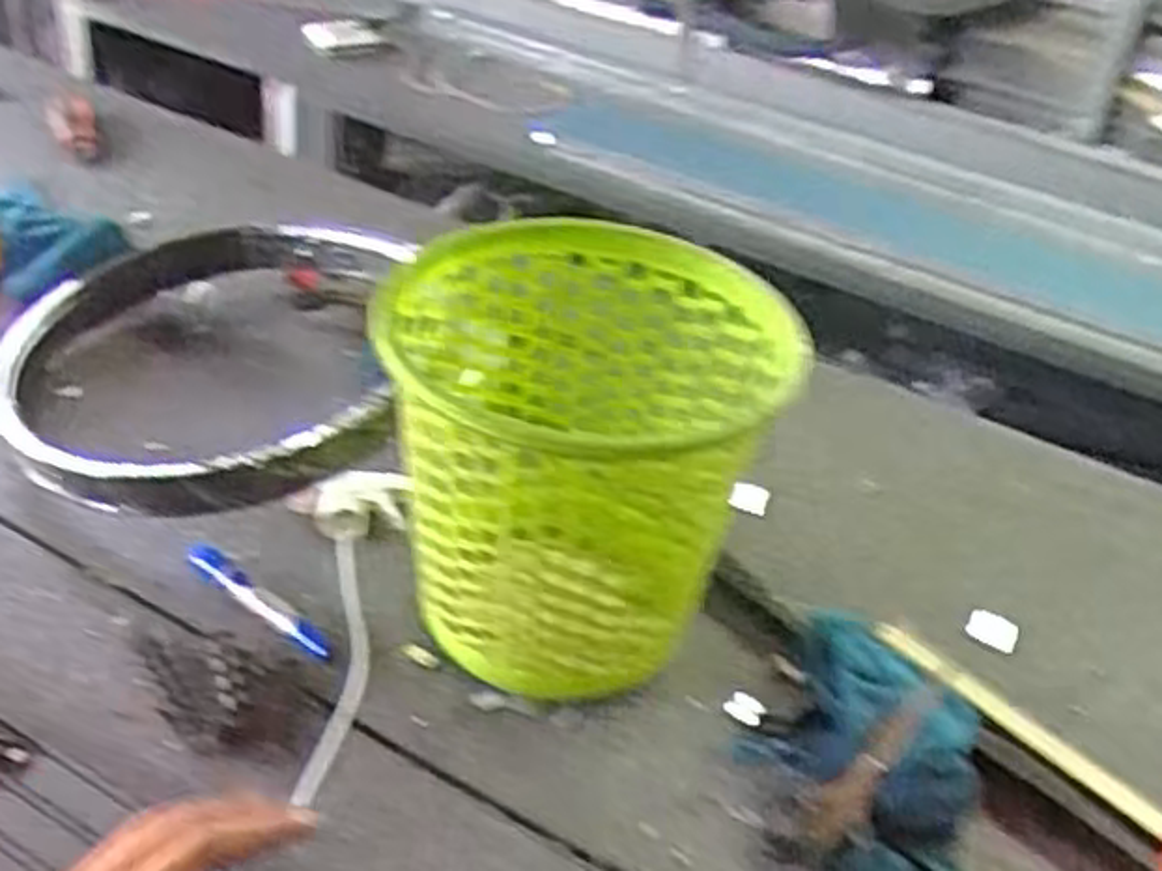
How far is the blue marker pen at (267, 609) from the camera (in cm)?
79.9
